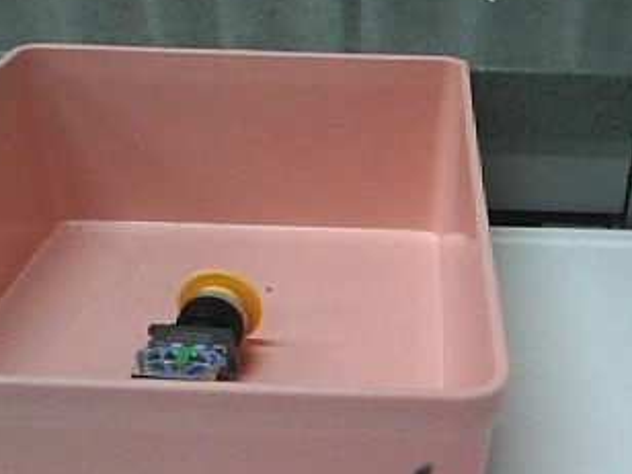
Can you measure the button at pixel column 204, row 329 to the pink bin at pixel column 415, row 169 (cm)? ~19 cm
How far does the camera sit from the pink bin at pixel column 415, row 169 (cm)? ~56 cm
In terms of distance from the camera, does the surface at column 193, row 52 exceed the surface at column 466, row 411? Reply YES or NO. YES
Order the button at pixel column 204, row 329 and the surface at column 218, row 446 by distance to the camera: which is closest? the surface at column 218, row 446
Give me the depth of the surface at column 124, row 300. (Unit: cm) ~51 cm
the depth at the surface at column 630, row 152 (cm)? ~57 cm
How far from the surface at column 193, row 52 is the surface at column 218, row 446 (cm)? ~32 cm
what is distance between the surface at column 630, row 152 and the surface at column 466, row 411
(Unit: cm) ~35 cm
